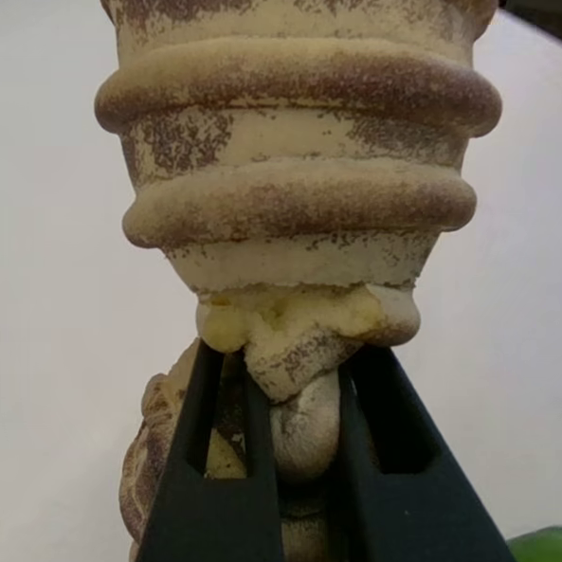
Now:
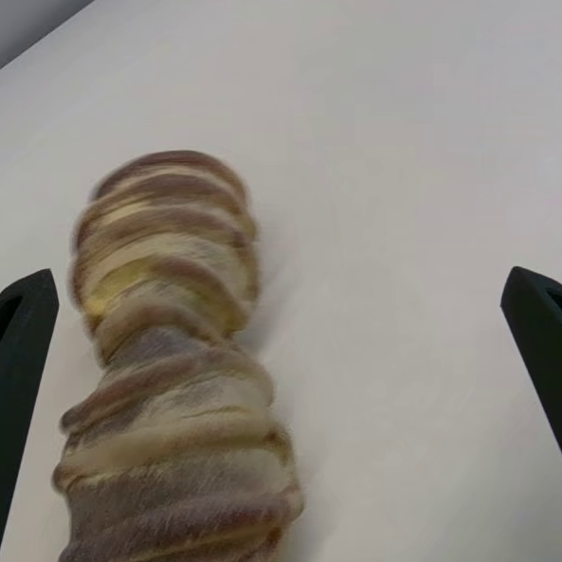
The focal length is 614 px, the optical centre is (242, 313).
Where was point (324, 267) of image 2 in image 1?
hidden
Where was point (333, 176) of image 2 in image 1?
hidden
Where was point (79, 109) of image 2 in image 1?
out of view
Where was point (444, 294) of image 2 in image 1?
hidden
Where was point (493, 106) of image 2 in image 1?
hidden
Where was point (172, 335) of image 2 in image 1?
moved
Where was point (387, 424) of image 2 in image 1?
hidden
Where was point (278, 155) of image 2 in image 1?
hidden
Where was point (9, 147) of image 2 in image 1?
out of view
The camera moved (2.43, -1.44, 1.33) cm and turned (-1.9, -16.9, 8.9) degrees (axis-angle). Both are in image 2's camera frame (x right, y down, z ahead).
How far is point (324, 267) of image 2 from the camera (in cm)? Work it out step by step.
Match in image 1: hidden, so can't triangulate
Depth ≈ 23.1 cm
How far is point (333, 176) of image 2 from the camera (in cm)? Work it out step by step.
Match in image 1: hidden, so can't triangulate
Depth ≈ 25.5 cm
